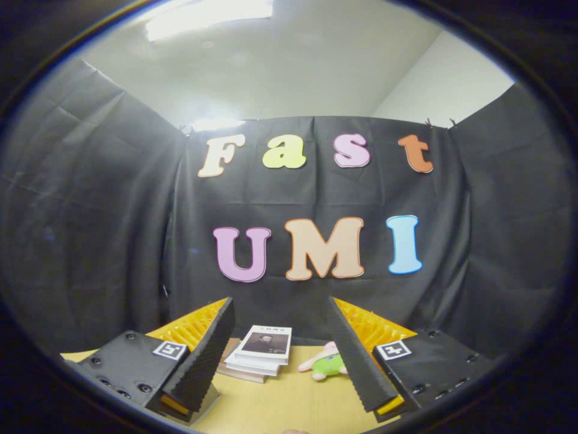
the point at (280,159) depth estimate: 1036mm.
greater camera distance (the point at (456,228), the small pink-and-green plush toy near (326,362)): The point at (456,228).
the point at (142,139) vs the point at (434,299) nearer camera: The point at (434,299).
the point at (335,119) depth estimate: 1078mm.
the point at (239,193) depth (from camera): 1018mm.
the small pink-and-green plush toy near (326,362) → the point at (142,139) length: 1482mm.
